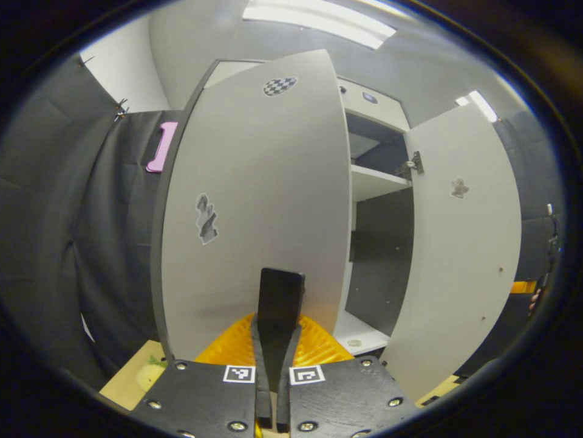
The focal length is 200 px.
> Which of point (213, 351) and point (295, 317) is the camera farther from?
point (295, 317)
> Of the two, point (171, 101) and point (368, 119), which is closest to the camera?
point (368, 119)
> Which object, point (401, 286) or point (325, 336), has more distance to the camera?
point (401, 286)
